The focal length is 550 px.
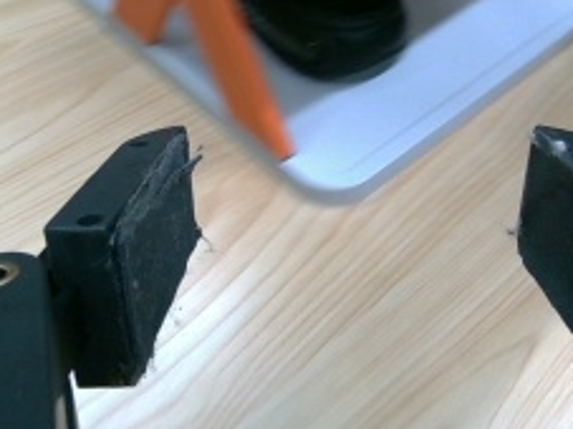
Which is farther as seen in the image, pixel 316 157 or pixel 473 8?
pixel 473 8

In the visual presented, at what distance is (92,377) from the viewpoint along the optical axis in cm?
8.3

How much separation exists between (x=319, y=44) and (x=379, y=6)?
0.04m

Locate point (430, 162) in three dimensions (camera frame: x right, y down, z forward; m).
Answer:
(0.067, -0.024, 0.252)

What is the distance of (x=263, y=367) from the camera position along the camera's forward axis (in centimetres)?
19.4

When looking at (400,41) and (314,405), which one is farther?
(400,41)

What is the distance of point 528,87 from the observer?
287mm

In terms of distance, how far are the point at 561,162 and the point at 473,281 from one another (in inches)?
5.16

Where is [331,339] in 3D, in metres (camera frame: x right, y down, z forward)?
(0.017, 0.045, 0.200)

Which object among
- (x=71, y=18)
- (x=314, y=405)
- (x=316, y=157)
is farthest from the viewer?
(x=71, y=18)

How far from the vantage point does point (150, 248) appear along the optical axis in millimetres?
88

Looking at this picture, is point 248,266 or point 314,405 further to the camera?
point 248,266

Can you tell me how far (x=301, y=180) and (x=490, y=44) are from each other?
0.15m

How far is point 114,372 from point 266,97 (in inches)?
6.30

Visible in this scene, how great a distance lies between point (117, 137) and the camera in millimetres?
262

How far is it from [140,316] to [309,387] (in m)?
0.12

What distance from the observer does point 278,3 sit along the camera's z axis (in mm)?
271

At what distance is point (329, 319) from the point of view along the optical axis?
0.671 ft

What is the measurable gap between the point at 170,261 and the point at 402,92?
20.1 centimetres

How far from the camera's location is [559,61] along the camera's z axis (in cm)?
30.0

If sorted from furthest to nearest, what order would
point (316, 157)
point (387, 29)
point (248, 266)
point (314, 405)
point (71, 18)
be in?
point (71, 18) → point (387, 29) → point (316, 157) → point (248, 266) → point (314, 405)

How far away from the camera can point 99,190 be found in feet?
0.28

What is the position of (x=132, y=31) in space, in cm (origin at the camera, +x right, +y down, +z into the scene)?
(-8.0, -9.6, 28.6)
